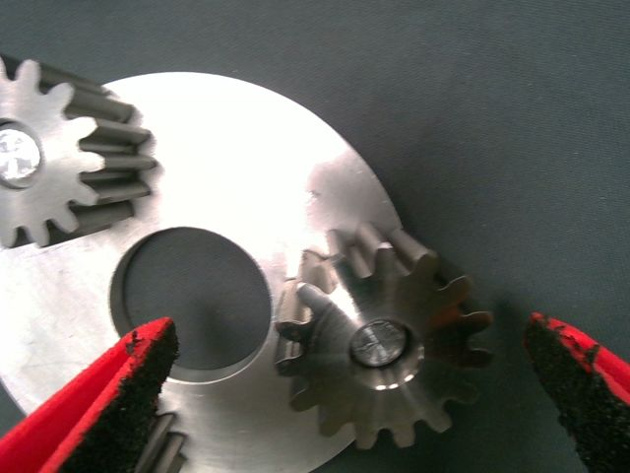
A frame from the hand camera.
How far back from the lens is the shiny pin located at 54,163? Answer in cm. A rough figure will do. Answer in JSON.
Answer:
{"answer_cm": 8}
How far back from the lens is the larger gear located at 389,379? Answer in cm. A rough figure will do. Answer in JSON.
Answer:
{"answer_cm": 9}
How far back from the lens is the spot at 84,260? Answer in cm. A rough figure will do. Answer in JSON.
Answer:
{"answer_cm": 12}
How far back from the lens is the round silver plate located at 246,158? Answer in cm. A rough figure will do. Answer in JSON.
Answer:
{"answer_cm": 11}
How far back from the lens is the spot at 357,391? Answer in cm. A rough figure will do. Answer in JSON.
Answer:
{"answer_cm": 9}
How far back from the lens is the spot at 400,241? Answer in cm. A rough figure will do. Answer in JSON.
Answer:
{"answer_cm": 10}
